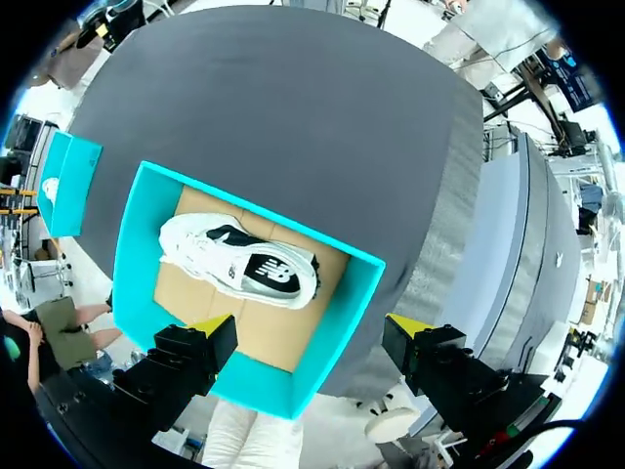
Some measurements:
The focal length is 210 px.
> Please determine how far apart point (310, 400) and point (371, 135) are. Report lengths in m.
0.483 m
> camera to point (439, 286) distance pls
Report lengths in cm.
38.7 cm
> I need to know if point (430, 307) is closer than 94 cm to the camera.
yes
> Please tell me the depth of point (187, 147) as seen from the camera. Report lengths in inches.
13.7 in
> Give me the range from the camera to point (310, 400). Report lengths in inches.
9.5 in
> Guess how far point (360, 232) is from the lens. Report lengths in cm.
37.2 cm
